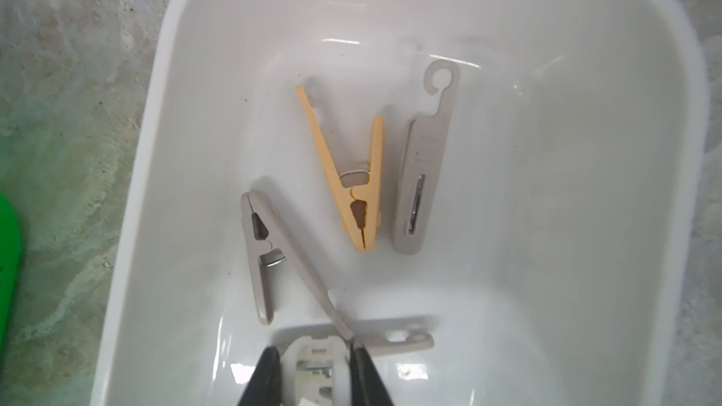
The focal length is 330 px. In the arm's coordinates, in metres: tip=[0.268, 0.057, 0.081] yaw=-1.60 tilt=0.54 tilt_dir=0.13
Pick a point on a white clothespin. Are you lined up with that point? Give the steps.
White clothespin: pixel (341, 388)
Spot straight below the gripper: (336, 303)
Offset right in the image ≈ 0.005 m
Offset up in the image ≈ -0.002 m
Image right, in the arm's axes = (cos(yaw), sin(yaw)) = (cos(-1.60), sin(-1.60)) = (-0.029, -1.000)
Image up, in the arm's axes = (-sin(yaw), cos(yaw)) = (1.000, -0.029)
Move = offset right * image right + offset up * image up = 0.005 * (-0.029, -1.000) + (-0.002) * (1.000, -0.029) = (-0.002, -0.005) m
Goal = tip + move = (0.268, 0.057) + (-0.002, -0.005) = (0.266, 0.052) m
Length of the move = sqrt((-0.002)^2 + (-0.005)^2) = 0.005 m
Lined up (within 0.02 m)? 0.005 < 0.02, so yes
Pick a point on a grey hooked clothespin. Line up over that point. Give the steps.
Grey hooked clothespin: pixel (422, 160)
Spot straight below the gripper: (336, 303)
Offset right in the image ≈ 0.037 m
Offset up in the image ≈ 0.061 m
Image right, in the arm's axes = (cos(yaw), sin(yaw)) = (cos(-1.60), sin(-1.60)) = (-0.029, -1.000)
Image up, in the arm's axes = (-sin(yaw), cos(yaw)) = (1.000, -0.029)
Move = offset right * image right + offset up * image up = 0.037 * (-0.029, -1.000) + 0.061 * (1.000, -0.029) = (0.060, -0.039) m
Goal = tip + move = (0.268, 0.057) + (0.060, -0.039) = (0.328, 0.018) m
Length of the move = sqrt(0.060^2 + (-0.039)^2) = 0.072 m
Lined up to begin with (within 0.02 m)? 0.072 >= 0.02, so no
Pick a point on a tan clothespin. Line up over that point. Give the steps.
Tan clothespin: pixel (372, 191)
Spot straight below the gripper: (336, 303)
Offset right in the image ≈ 0.016 m
Offset up in the image ≈ 0.049 m
Image right, in the arm's axes = (cos(yaw), sin(yaw)) = (cos(-1.60), sin(-1.60)) = (-0.029, -1.000)
Image up, in the arm's axes = (-sin(yaw), cos(yaw)) = (1.000, -0.029)
Move = offset right * image right + offset up * image up = 0.016 * (-0.029, -1.000) + 0.049 * (1.000, -0.029) = (0.049, -0.017) m
Goal = tip + move = (0.268, 0.057) + (0.049, -0.017) = (0.317, 0.040) m
Length of the move = sqrt(0.049^2 + (-0.017)^2) = 0.052 m
Lined up to begin with (within 0.02 m)? 0.052 >= 0.02, so no
